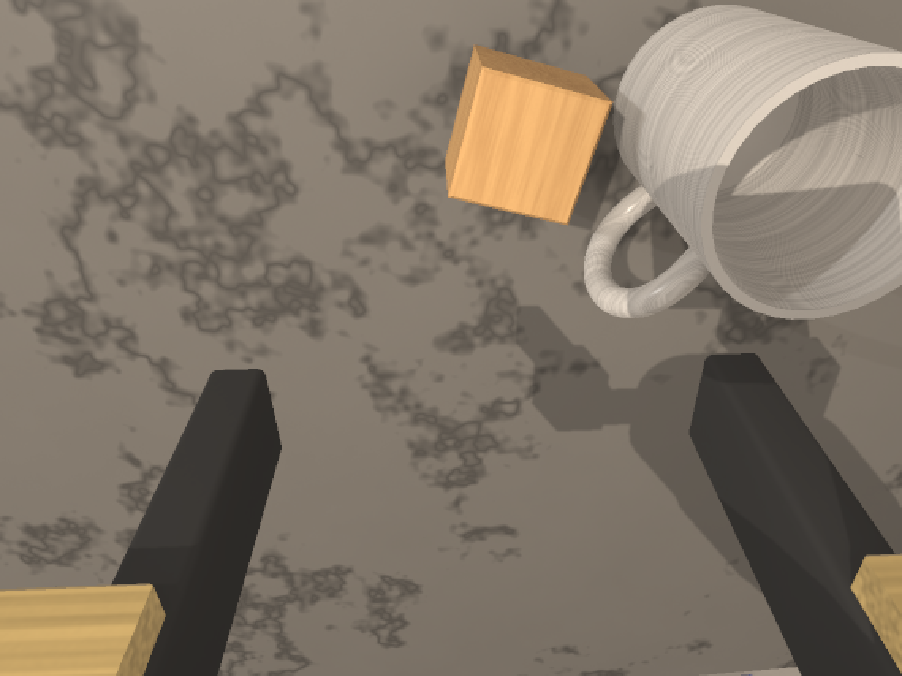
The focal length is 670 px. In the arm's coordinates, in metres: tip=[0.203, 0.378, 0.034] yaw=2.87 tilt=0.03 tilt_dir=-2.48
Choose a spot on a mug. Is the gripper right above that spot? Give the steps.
Mug: at (798, 178)
Spot straight below the gripper: (457, 169)
Error right in the picture: about 0.126 m
Error up in the picture: about -0.013 m
Picture right, in the arm's axes = (cos(yaw), sin(yaw)) = (cos(2.87), sin(2.87)) = (-0.963, 0.268)
Picture up, in the arm's axes = (-sin(yaw), cos(yaw)) = (-0.268, -0.963)
Move = error right * picture right + error up * picture up = 0.126 * (-0.963, 0.268) + (-0.013) * (-0.268, -0.963) = (-0.118, 0.046) m
New position = tip + move = (0.203, 0.378) + (-0.118, 0.046) = (0.085, 0.424) m
Length of the move = sqrt((-0.118)^2 + 0.046^2) = 0.127 m
Lined up (within 0.02 m)? 0.127 >= 0.02, so no
